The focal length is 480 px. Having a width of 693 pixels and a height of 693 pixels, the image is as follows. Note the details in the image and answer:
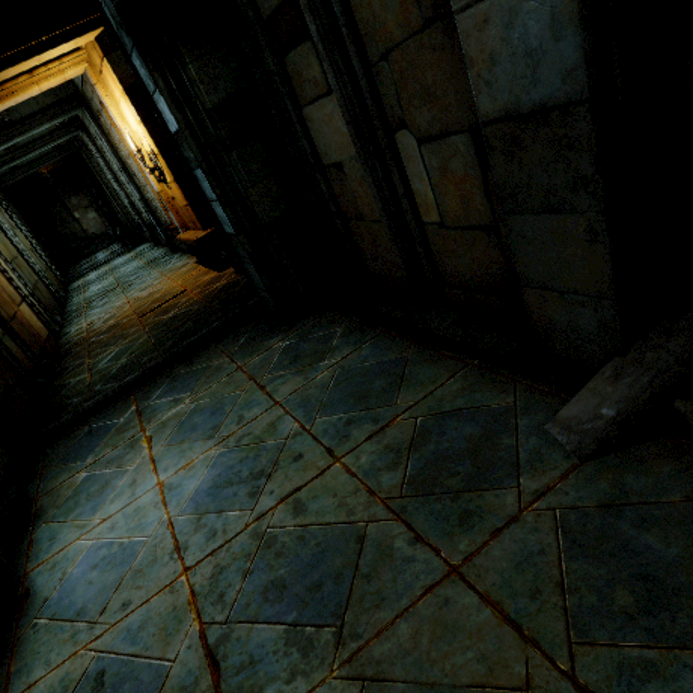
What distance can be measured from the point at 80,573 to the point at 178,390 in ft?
6.25

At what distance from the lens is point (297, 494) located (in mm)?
2400

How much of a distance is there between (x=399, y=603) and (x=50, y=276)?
15472 millimetres

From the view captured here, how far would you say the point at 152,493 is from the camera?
297cm

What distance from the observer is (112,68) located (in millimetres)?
7239

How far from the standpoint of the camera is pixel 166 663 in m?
1.82

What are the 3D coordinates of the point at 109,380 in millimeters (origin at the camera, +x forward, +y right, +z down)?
(5594, -2814, 419)

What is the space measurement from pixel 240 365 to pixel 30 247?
1337cm

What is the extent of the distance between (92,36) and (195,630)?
26.2ft

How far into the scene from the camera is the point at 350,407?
9.51ft

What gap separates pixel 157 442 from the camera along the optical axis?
3.56 metres

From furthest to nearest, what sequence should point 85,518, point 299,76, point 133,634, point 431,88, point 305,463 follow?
1. point 299,76
2. point 85,518
3. point 305,463
4. point 431,88
5. point 133,634

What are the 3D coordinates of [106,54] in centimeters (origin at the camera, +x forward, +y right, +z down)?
(717, -342, -409)

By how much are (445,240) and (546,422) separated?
4.10 ft

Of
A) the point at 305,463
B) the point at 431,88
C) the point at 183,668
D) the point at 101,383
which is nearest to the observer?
the point at 183,668

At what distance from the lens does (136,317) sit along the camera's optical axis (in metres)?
7.95

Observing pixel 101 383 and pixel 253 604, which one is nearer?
pixel 253 604

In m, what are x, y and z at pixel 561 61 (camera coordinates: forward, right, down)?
(1.58, 0.65, -0.85)

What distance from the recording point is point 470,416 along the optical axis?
7.85 feet

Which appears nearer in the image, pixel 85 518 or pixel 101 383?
pixel 85 518

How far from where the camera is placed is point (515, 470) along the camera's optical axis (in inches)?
78.3

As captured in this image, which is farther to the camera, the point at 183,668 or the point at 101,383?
the point at 101,383

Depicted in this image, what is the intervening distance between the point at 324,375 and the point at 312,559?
5.08 feet
